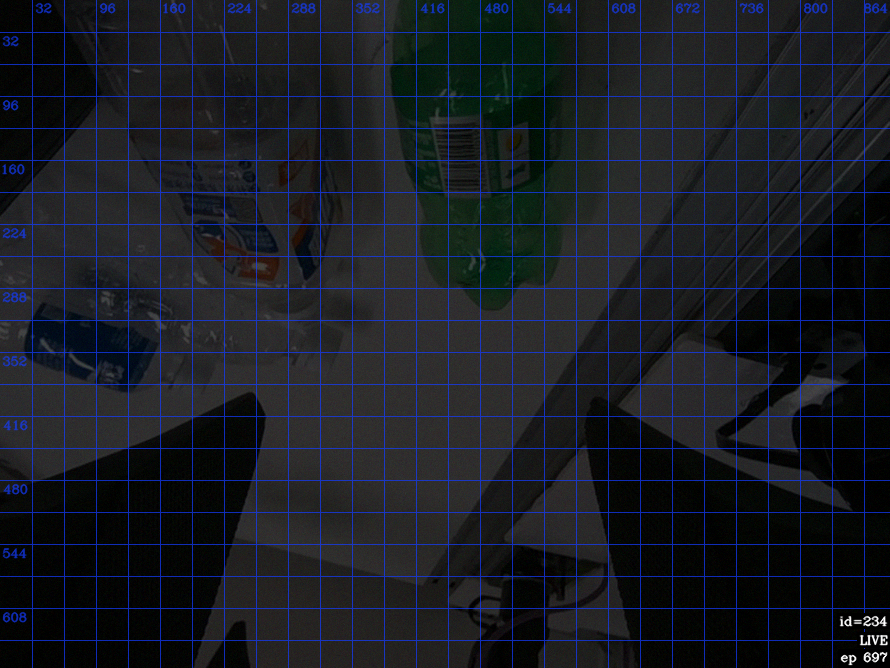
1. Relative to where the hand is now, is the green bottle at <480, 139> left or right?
right
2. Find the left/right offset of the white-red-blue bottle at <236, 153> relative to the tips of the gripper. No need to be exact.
70 millimeters left
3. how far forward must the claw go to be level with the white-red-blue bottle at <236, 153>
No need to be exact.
95 millimeters
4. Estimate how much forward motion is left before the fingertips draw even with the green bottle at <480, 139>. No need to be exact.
79 millimeters
